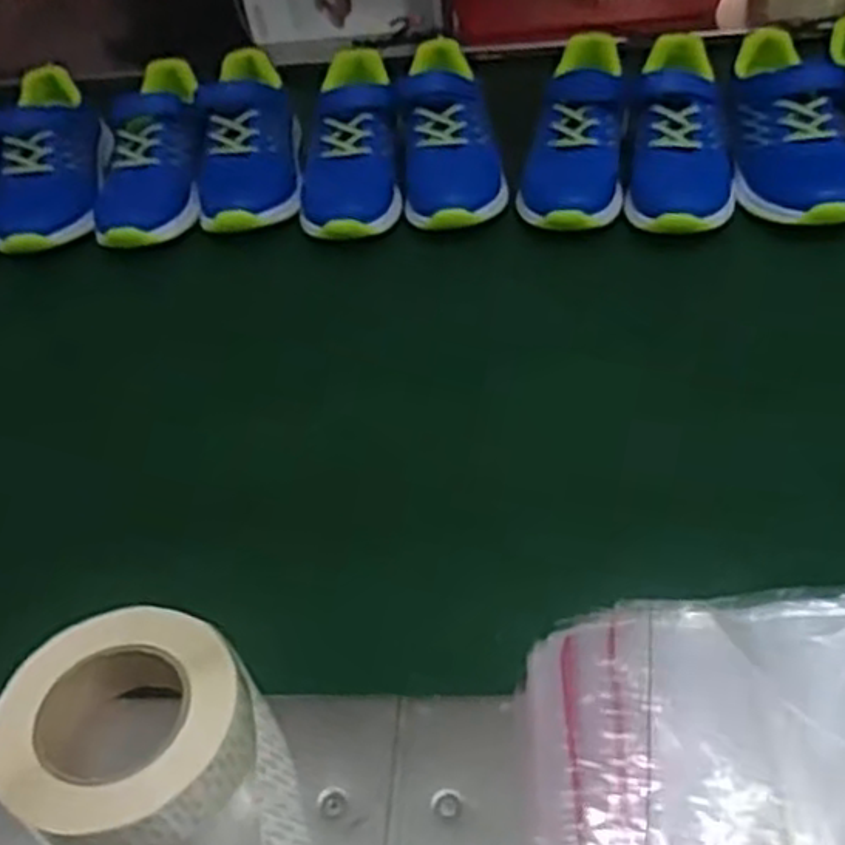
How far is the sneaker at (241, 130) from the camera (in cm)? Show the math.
Edge pixels: (246, 48), (245, 232)
Actual span across the line of sight: about 17.6 cm
Span in pixels = sqrt((246 - 245)^2 + (232 - 48)^2) = 184 px
Focal length: about 990 px
Distance = focal length * actual span / span in pixels = 990 * 17.6 / 184 = 94.7 cm
